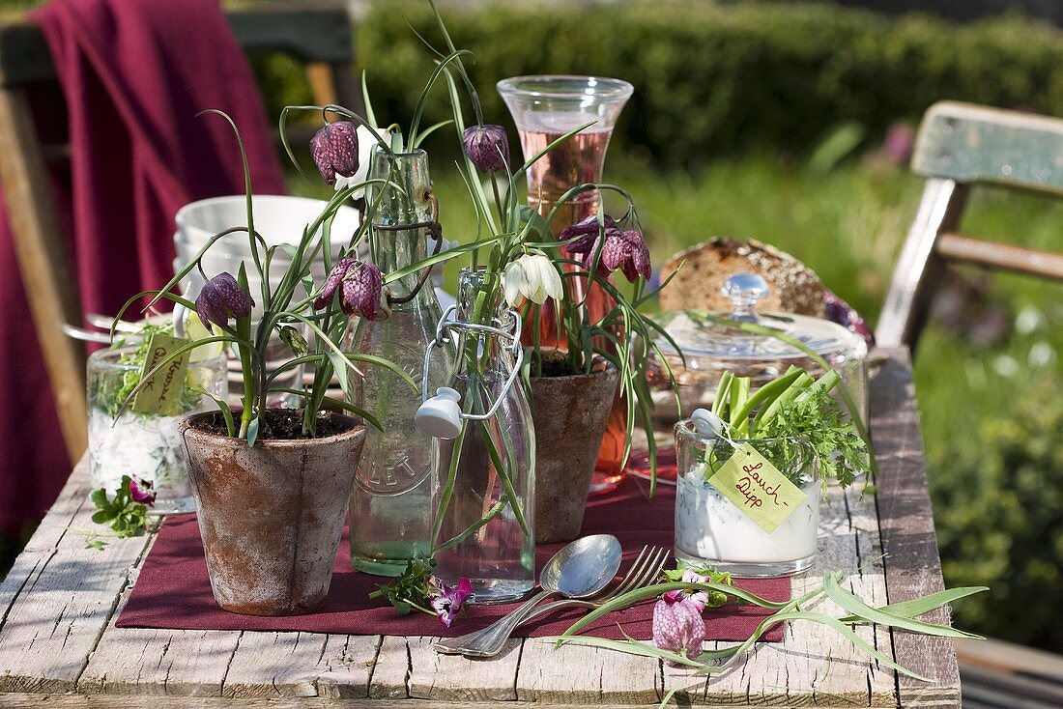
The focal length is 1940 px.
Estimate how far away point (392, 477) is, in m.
1.247
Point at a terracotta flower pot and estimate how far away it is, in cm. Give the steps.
Pixel: (270, 514)
Edge pixels: (268, 613), (276, 439)
Apparent size = √((276 - 268)² + (613 - 439)²) = 174 px
Actual size ≈ 10.5 cm
Depth = focal length · actual size / apparent size = 1940 · 10.5 / 174 = 117.1 cm
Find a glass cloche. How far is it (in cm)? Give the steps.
Pixel: (748, 350)
Edge pixels: (657, 362), (863, 341)
Apparent size = √((863 - 657)² + (362 - 341)²) = 207 px
Actual size ≈ 15.7 cm
Depth = focal length · actual size / apparent size = 1940 · 15.7 / 207 = 147.1 cm
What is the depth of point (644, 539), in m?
1.328
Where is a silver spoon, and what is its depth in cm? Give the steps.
Pixel: (554, 578)
Edge pixels: (439, 652), (617, 543)
Apparent size = √((617 - 439)² + (652 - 543)²) = 209 px
Actual size ≈ 13.3 cm
Depth = focal length · actual size / apparent size = 1940 · 13.3 / 209 = 123.5 cm
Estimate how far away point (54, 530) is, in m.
1.335
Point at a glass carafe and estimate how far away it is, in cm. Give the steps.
Pixel: (384, 390)
Edge pixels: (387, 575), (403, 155)
Apparent size = √((403 - 387)² + (575 - 155)²) = 420 px
Actual size ≈ 27.0 cm
Depth = focal length · actual size / apparent size = 1940 · 27.0 / 420 = 124.7 cm
